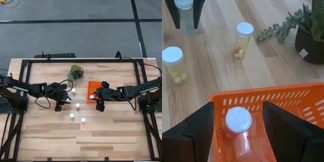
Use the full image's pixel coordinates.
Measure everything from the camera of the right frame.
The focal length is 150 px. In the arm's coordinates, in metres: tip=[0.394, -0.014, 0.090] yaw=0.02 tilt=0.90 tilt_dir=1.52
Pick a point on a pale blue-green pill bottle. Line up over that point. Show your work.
Pale blue-green pill bottle: pixel (187, 20)
Going straight down, the gripper lands at: (231, 121)
Error right in the picture ≈ -0.064 m
Error up in the picture ≈ 0.148 m
Picture right, in the arm's axes = (cos(yaw), sin(yaw)) = (cos(0.02), sin(0.02)) = (1.000, 0.020)
Picture up, in the arm's axes = (-sin(yaw), cos(yaw)) = (-0.020, 1.000)
Move = error right · picture right + error up · picture up = -0.064 · (1.000, 0.020) + 0.148 · (-0.020, 1.000) = (-0.067, 0.147) m
Goal = tip + move = (0.394, -0.014) + (-0.067, 0.147) = (0.327, 0.133) m
Distance to move = √((-0.067)² + 0.147²) = 0.162 m
Lined up before moving (within 0.02 m)? 0.162 ≥ 0.02, so no
